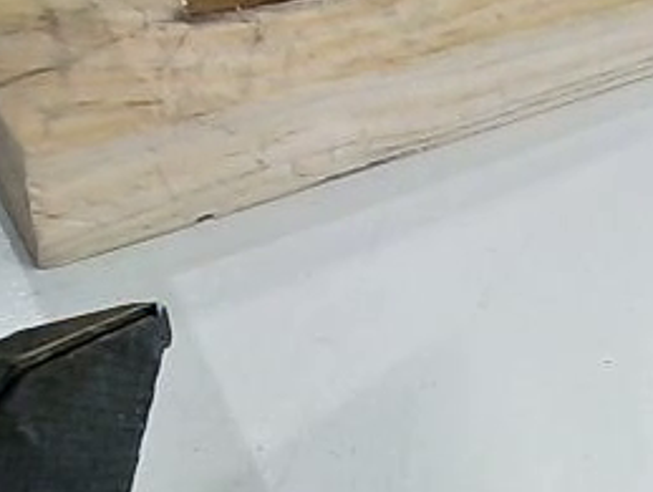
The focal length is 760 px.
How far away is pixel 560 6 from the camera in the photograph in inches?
6.36

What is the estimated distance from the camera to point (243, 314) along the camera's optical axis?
13.4cm

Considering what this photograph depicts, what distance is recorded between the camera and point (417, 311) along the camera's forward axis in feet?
0.465

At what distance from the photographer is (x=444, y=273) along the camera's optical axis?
0.485 feet

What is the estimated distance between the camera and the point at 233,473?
11.9cm

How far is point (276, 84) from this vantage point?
0.130 m

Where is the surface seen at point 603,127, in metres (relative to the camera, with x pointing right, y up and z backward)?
(0.069, 0.030, -0.185)

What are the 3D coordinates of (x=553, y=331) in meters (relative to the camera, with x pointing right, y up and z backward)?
(0.045, -0.017, -0.146)

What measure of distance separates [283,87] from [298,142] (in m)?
0.014

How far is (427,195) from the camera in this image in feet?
0.516

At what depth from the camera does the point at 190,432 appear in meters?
0.121

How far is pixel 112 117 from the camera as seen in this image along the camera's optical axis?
0.395ft

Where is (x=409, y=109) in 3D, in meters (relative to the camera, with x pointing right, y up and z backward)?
(0.017, 0.027, -0.151)

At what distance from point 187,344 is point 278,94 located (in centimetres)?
4.4

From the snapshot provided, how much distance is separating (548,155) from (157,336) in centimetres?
10.4

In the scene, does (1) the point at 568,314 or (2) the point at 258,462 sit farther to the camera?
(1) the point at 568,314

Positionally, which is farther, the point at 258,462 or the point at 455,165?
the point at 455,165

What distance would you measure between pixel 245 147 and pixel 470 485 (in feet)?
0.226

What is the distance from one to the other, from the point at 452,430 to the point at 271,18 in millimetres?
78
